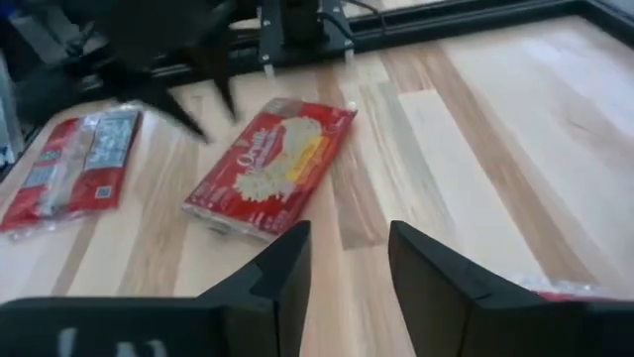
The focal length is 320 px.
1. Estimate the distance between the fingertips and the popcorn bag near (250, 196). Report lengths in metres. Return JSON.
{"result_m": 0.187}
